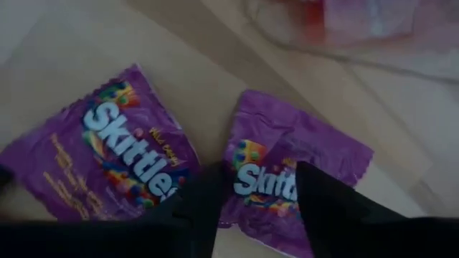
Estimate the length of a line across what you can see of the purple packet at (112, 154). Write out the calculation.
Actual span ≈ 6.8 cm
Edge pixels: (41, 201), (171, 117)
Apparent span = √((171 - 41)² + (201 - 117)²) = 155 px
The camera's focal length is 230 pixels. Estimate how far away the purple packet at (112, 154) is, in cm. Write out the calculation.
Distance from the camera = focal length × actual span / apparent span = 230 × 6.8 / 155 = 10.1 cm
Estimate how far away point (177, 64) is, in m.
0.11
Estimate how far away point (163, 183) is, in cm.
10.6
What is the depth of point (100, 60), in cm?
10.4
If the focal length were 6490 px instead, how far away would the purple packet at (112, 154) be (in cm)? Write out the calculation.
Distance from the camera = focal length × actual span / apparent span = 6490 × 6.8 / 155 = 284.7 cm
